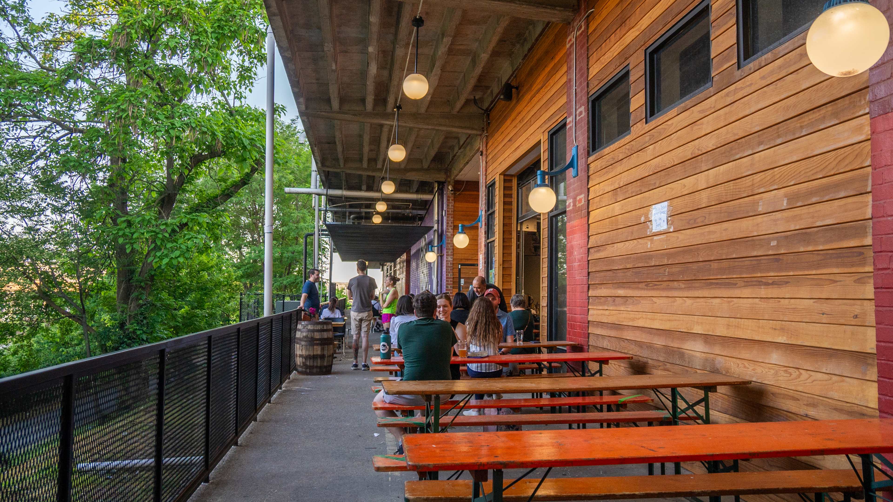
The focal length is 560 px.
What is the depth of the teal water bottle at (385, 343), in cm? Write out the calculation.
Endpoints: (385, 331), (385, 359)
True span ≈ 31.9 cm
Span in pixels = 359 - 331 = 28 px
Depth = focal length * true span / span in pixels = 560 * 31.9 / 28 = 638.0 cm
